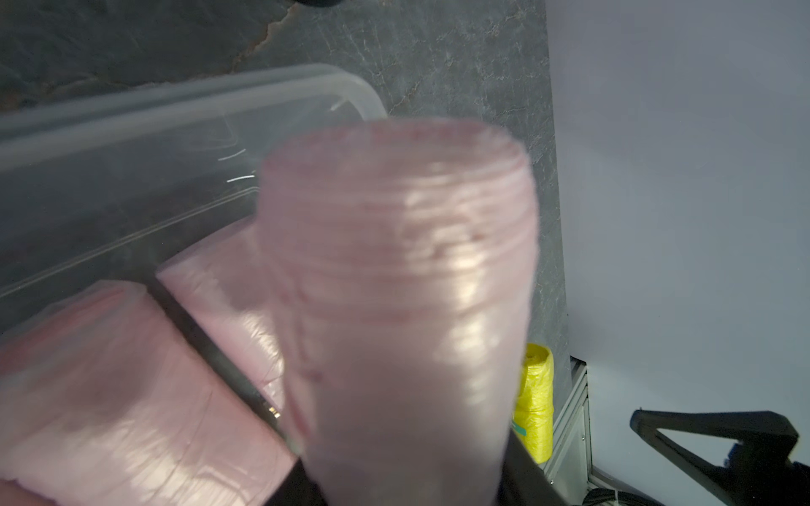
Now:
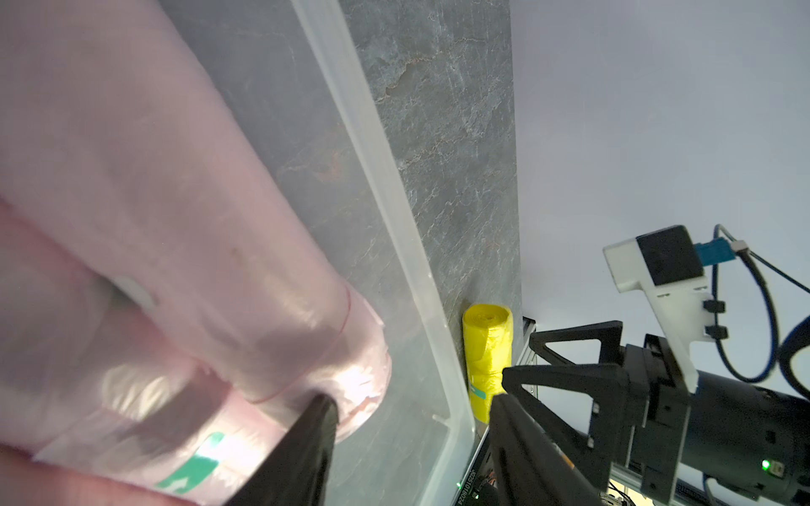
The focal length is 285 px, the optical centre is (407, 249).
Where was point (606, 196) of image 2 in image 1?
[656, 241]
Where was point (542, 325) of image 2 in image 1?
[595, 370]
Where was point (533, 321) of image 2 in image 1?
[583, 363]
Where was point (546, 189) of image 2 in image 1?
[592, 232]
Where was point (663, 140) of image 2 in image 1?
[715, 188]
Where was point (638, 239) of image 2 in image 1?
moved
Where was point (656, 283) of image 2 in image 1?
moved
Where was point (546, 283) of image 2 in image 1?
[597, 324]
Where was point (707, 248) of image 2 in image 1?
moved
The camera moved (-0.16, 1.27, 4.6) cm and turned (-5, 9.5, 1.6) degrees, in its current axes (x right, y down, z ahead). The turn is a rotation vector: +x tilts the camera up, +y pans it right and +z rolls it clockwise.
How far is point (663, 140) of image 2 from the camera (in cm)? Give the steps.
Same point in image 1: (715, 188)
Lens distortion: small
Corrected for the turn = (715, 188) rotated by (5, -9.5, -1.6) degrees = (631, 165)
Shift in x = 631 − 663 = -32 px
Pixels from centre = 631 − 407 = 224 px
Depth = (focal length × move right − pixels from centre × move ahead) / shift = (285 × (-0.16) − 224 × 4.6) / (-32) = (-45.6 − 1030.4) / (-32) = -1076 / (-32) = 33.6 cm
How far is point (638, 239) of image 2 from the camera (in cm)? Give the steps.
Same point in image 1: it moved, so can't triangulate
Depth by eye ≈ 16.0 cm
